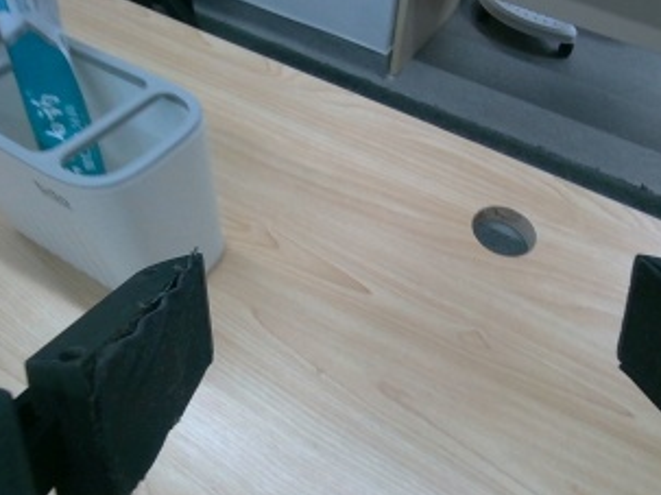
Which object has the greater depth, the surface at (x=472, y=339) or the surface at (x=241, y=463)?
the surface at (x=472, y=339)
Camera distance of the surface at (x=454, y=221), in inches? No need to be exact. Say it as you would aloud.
fourteen inches
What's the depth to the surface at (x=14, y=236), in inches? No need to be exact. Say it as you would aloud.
thirteen inches
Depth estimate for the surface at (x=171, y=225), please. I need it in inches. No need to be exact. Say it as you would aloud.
ten inches
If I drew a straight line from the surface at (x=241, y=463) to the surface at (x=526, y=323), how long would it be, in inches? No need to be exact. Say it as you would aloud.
eight inches
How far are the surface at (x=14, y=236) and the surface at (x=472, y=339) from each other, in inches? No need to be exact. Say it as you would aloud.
twelve inches
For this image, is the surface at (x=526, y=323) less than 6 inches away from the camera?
no
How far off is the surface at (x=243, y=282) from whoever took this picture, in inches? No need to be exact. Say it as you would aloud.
twelve inches
